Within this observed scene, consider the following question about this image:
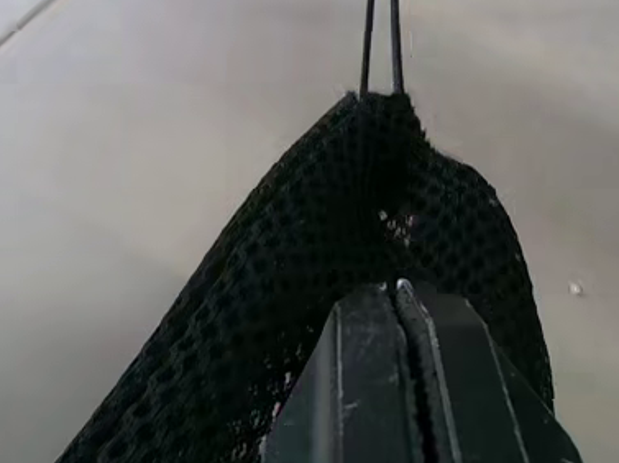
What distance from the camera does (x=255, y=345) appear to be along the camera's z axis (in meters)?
0.10

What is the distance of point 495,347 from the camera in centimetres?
7.0

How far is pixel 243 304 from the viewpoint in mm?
102

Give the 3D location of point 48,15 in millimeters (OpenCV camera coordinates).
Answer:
(-90, -74, 229)

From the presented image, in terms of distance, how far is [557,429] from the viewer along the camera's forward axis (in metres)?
0.06

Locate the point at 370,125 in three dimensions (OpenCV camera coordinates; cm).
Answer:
(1.3, -2.2, 13.5)

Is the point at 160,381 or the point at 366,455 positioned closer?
the point at 366,455

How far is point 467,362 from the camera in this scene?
0.217 ft

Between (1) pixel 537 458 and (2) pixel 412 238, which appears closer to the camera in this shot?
(1) pixel 537 458

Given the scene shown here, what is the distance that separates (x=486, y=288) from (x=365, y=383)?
6.8 cm

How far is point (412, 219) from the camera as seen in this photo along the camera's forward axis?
0.13 meters

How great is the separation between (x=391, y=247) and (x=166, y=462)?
2.49 inches

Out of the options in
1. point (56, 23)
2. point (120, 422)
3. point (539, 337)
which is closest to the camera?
point (120, 422)

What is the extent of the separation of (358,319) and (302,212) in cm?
4.9

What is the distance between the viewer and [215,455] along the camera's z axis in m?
0.09

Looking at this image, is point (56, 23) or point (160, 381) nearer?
point (160, 381)

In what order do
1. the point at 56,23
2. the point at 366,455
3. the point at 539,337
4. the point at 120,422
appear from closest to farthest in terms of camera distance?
1. the point at 366,455
2. the point at 120,422
3. the point at 539,337
4. the point at 56,23

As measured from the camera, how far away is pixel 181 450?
84mm

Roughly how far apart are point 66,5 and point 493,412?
221mm

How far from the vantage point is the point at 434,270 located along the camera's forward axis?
12.4 cm

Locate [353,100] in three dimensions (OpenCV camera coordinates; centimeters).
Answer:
(0.9, -2.7, 13.8)
